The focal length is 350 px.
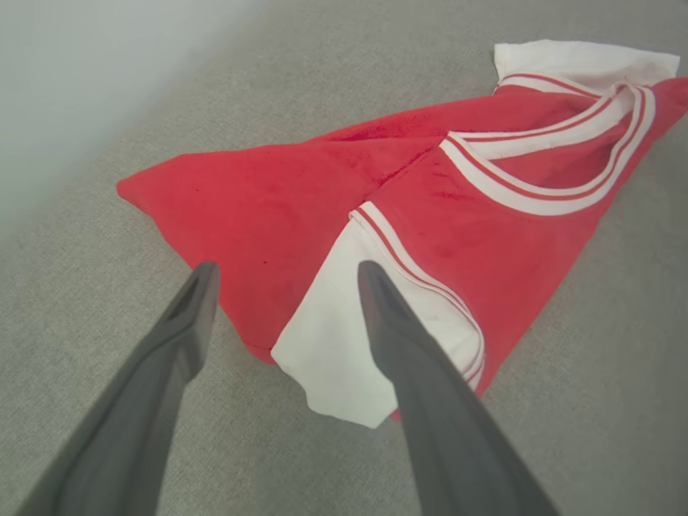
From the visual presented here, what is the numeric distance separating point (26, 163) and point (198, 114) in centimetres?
23.9

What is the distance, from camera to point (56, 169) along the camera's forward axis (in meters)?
0.392

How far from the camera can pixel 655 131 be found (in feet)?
0.885

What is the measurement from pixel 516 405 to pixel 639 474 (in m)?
0.085

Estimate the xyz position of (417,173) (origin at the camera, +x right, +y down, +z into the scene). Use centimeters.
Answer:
(5.1, -5.9, 24.9)

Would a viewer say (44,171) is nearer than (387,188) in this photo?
No

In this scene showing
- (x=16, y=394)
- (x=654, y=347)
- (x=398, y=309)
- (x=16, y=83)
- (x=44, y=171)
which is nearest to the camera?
(x=398, y=309)

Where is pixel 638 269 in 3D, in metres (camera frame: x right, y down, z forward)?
(0.212, 0.008, 0.270)

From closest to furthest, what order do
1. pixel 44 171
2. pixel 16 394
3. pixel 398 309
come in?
pixel 398 309 < pixel 16 394 < pixel 44 171

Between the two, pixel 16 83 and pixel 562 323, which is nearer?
pixel 562 323

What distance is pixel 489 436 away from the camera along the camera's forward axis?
0.063 metres

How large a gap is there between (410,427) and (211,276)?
0.059 m

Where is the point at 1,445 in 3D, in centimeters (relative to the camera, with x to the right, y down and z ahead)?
(-22.3, 12.4, 19.6)

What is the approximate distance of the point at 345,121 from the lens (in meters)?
0.301

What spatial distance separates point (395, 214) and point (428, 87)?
15.4 centimetres

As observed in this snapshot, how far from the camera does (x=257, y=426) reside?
20.7 centimetres

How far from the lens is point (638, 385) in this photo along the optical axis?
0.796 ft

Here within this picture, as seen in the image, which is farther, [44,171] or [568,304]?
[44,171]

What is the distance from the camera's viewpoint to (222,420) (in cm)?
20.7

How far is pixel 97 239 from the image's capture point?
25.8 cm

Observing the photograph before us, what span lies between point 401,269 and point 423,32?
0.892ft

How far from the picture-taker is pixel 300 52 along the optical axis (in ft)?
1.130

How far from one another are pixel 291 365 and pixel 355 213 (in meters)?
0.104
